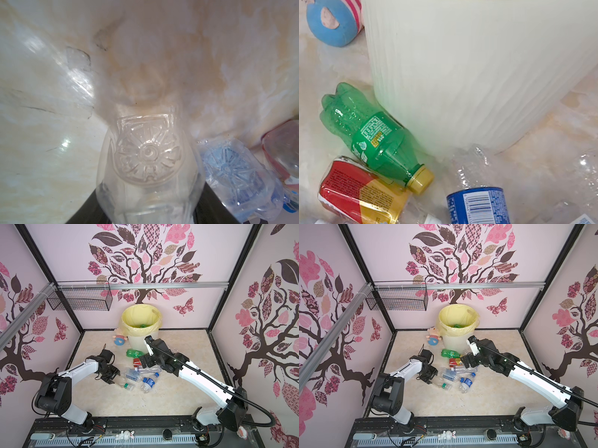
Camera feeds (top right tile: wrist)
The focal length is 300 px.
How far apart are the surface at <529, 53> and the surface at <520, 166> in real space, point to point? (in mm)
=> roughly 205 millimeters
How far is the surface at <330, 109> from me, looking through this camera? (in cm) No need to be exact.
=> Roughly 34 centimeters from the viewpoint.
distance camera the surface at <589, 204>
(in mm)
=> I'd say 397 millimeters.
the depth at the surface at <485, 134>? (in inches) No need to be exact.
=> I'd say 13 inches.
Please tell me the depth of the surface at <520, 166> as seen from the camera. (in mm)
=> 407 millimeters or so.
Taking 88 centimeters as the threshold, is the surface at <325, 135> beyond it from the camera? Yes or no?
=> no
